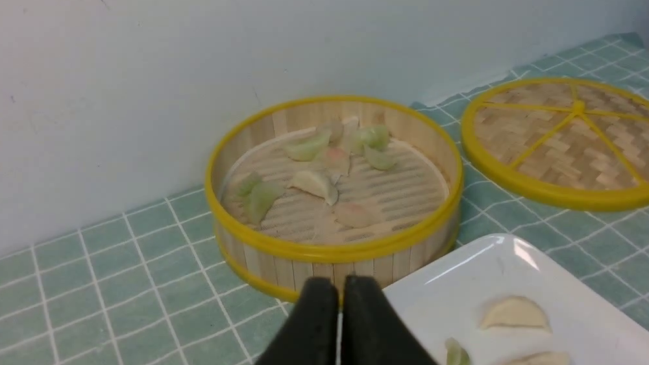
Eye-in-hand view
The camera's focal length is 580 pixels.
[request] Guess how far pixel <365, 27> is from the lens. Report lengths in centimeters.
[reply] 67.1
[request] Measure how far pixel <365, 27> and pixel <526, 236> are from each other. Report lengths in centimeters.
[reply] 29.1
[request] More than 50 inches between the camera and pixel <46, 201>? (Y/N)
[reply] N
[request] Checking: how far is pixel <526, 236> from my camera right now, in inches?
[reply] 23.0
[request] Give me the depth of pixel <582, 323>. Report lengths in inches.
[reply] 19.7
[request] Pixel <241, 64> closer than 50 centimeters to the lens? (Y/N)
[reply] N
